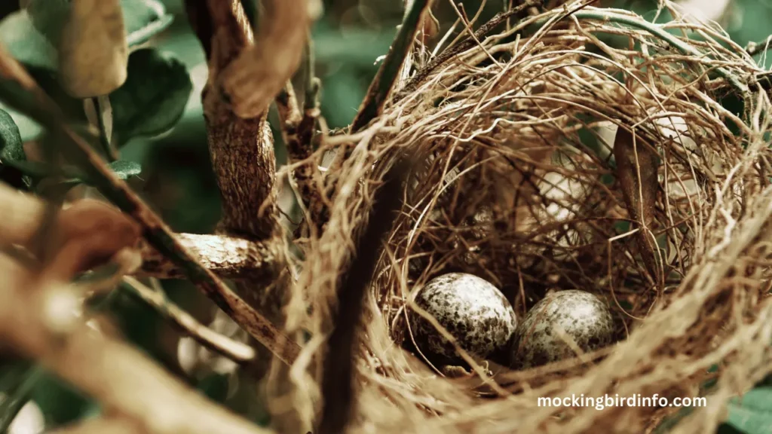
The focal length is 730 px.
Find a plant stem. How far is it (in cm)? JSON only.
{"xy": [190, 323], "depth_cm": 17.7}
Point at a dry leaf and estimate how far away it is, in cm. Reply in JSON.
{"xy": [638, 191], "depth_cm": 16.0}
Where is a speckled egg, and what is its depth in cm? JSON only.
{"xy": [463, 316], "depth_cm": 15.7}
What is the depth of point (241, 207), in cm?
13.9
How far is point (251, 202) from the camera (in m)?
0.139
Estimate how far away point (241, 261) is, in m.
0.138
